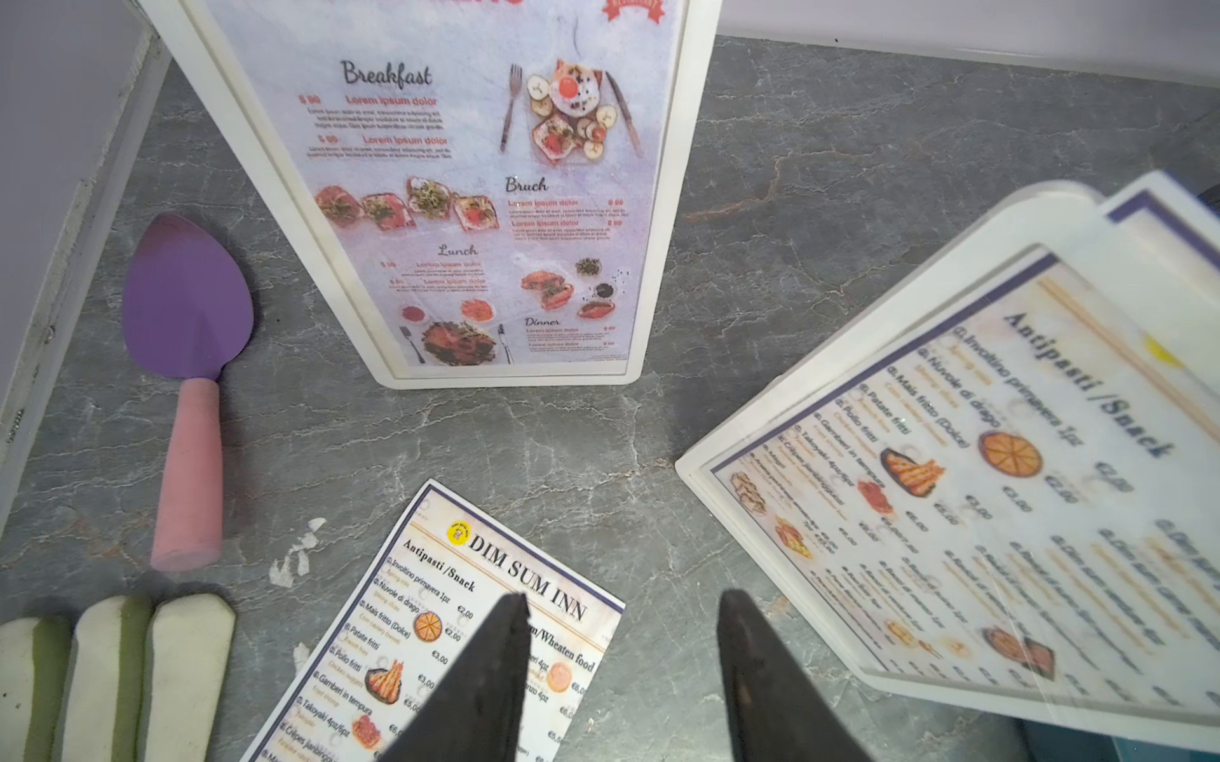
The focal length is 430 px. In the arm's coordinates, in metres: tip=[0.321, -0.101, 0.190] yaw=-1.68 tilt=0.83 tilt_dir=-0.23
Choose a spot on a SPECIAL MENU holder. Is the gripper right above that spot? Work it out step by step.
SPECIAL MENU holder: at (963, 482)
Going straight down, the gripper lands at: (577, 570)
Gap right in the image ≈ 0.132 m
Gap up in the image ≈ 0.034 m
Image right, in the arm's axes = (cos(yaw), sin(yaw)) = (cos(-1.68), sin(-1.68)) = (-0.109, -0.994)
Image up, in the arm's axes = (-sin(yaw), cos(yaw)) = (0.994, -0.109)
Move = gap right × image right + gap up × image up = 0.132 × (-0.109, -0.994) + 0.034 × (0.994, -0.109) = (0.019, -0.135) m
New position = tip + move = (0.321, -0.101) + (0.019, -0.135) = (0.340, -0.236) m
Distance to move = √(0.019² + (-0.135)²) = 0.136 m
Lined up (within 0.02 m)? 0.136 ≥ 0.02, so no
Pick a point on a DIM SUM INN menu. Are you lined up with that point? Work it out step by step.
DIM SUM INN menu: at (451, 562)
Going straight down, the gripper lands at: (577, 570)
Gap right in the image ≈ -0.074 m
Gap up in the image ≈ 0.005 m
Image right, in the arm's axes = (cos(yaw), sin(yaw)) = (cos(-1.68), sin(-1.68)) = (-0.109, -0.994)
Image up, in the arm's axes = (-sin(yaw), cos(yaw)) = (0.994, -0.109)
Move = gap right × image right + gap up × image up = -0.074 × (-0.109, -0.994) + 0.005 × (0.994, -0.109) = (0.013, 0.073) m
New position = tip + move = (0.321, -0.101) + (0.013, 0.073) = (0.334, -0.028) m
Distance to move = √(0.013² + 0.073²) = 0.074 m
Lined up (within 0.02 m)? 0.074 ≥ 0.02, so no
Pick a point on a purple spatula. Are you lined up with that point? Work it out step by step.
Purple spatula: at (188, 310)
Going straight down, the gripper lands at: (577, 570)
Gap right in the image ≈ -0.249 m
Gap up in the image ≈ 0.144 m
Image right, in the arm's axes = (cos(yaw), sin(yaw)) = (cos(-1.68), sin(-1.68)) = (-0.109, -0.994)
Image up, in the arm's axes = (-sin(yaw), cos(yaw)) = (0.994, -0.109)
Move = gap right × image right + gap up × image up = -0.249 × (-0.109, -0.994) + 0.144 × (0.994, -0.109) = (0.170, 0.232) m
New position = tip + move = (0.321, -0.101) + (0.170, 0.232) = (0.491, 0.131) m
Distance to move = √(0.170² + 0.232²) = 0.288 m
Lined up (within 0.02 m)? 0.288 ≥ 0.02, so no
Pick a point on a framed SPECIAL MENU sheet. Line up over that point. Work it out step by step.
Framed SPECIAL MENU sheet: at (459, 144)
Going straight down, the gripper lands at: (577, 570)
Gap right in the image ≈ -0.054 m
Gap up in the image ≈ 0.145 m
Image right, in the arm's axes = (cos(yaw), sin(yaw)) = (cos(-1.68), sin(-1.68)) = (-0.109, -0.994)
Image up, in the arm's axes = (-sin(yaw), cos(yaw)) = (0.994, -0.109)
Move = gap right × image right + gap up × image up = -0.054 × (-0.109, -0.994) + 0.145 × (0.994, -0.109) = (0.150, 0.038) m
New position = tip + move = (0.321, -0.101) + (0.150, 0.038) = (0.471, -0.063) m
Distance to move = √(0.150² + 0.038²) = 0.155 m
Lined up before moving (within 0.02 m)? 0.155 ≥ 0.02, so no
